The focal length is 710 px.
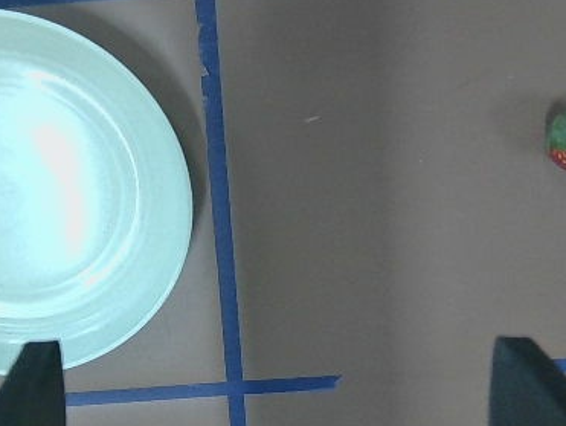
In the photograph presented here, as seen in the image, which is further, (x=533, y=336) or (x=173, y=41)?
(x=533, y=336)

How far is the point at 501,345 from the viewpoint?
0.481 feet

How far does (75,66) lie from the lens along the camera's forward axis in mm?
337

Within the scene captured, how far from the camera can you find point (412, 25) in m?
0.35

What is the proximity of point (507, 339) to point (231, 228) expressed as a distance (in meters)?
0.26

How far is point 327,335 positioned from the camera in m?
0.42

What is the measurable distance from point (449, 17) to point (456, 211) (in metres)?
0.10

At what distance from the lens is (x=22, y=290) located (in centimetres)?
38.7

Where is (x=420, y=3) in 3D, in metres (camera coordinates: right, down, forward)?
(0.067, -0.102, 0.351)

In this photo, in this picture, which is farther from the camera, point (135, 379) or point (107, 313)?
point (135, 379)

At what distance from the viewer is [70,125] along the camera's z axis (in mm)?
355

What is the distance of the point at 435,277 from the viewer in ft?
1.35

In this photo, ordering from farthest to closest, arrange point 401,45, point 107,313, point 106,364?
1. point 106,364
2. point 107,313
3. point 401,45

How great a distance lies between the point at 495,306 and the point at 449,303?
0.087ft

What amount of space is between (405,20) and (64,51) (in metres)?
0.17

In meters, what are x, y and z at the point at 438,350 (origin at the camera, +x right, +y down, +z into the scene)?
(0.091, 0.080, 0.431)

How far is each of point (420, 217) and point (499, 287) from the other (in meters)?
0.07

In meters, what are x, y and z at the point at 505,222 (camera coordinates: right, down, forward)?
(0.121, 0.005, 0.401)

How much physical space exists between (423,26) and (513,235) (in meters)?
0.13

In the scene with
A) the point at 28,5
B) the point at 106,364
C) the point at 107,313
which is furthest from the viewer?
the point at 106,364

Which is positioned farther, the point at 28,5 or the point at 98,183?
the point at 98,183

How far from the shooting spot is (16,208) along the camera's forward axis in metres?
0.37

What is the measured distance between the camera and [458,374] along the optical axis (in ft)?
1.44
